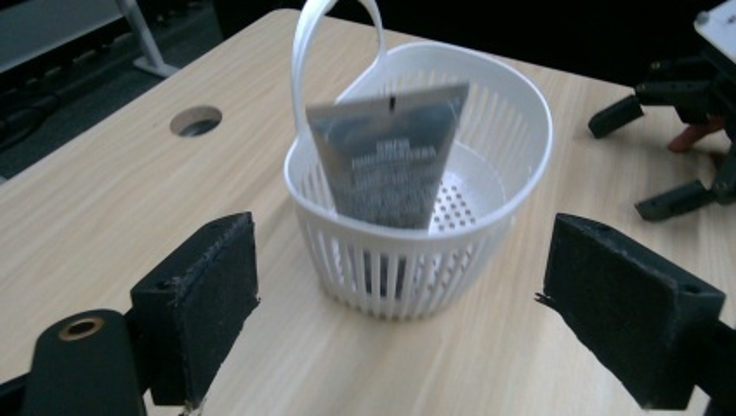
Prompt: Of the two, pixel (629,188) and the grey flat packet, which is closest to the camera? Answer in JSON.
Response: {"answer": "grey flat packet"}

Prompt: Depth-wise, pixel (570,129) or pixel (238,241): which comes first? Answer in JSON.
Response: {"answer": "pixel (238,241)"}

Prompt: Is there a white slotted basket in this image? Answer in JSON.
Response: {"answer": true}

